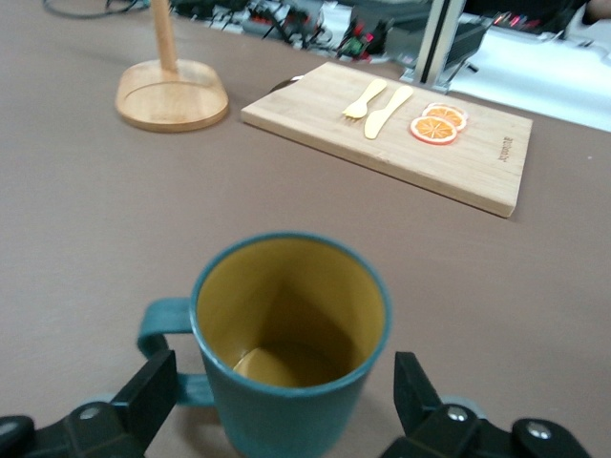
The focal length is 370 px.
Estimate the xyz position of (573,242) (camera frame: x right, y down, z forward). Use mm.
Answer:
(250, 9, 346)

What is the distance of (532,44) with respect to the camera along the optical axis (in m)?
0.953

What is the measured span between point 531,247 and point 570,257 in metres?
0.034

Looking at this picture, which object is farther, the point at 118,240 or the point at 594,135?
the point at 594,135

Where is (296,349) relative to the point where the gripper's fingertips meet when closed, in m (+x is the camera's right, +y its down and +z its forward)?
(0.003, 0.011, 0.066)

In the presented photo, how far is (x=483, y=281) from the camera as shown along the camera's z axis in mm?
298

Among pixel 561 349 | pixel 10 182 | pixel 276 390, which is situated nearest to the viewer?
pixel 276 390

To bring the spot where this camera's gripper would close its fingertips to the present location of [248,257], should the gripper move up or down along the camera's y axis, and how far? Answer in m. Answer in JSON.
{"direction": "up", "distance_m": 0.051}

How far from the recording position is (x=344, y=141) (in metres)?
0.421

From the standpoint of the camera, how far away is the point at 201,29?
758mm

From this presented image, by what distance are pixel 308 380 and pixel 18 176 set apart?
0.335 m

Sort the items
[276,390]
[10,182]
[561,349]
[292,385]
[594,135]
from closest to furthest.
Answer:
[276,390], [292,385], [561,349], [10,182], [594,135]

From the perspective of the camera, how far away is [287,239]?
17.7cm

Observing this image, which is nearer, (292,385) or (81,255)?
(292,385)

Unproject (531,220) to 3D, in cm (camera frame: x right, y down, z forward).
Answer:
(22.2, -1.2, 36.6)

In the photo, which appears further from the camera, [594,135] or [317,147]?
[594,135]

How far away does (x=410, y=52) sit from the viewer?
70.6cm

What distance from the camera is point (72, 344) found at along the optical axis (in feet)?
0.749

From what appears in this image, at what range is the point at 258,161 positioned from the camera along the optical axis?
0.402 m

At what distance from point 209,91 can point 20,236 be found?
0.306m

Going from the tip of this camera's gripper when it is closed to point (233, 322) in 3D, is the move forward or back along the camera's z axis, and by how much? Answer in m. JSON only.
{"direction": "forward", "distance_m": 0.033}

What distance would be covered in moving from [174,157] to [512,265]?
1.128 ft

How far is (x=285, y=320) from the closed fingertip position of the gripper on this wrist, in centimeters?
5.4

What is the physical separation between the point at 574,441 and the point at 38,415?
241mm

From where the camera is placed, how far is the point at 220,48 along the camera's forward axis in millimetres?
674

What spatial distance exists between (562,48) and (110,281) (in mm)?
1177

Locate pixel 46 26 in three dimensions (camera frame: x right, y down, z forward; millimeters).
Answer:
(-486, -384, 682)
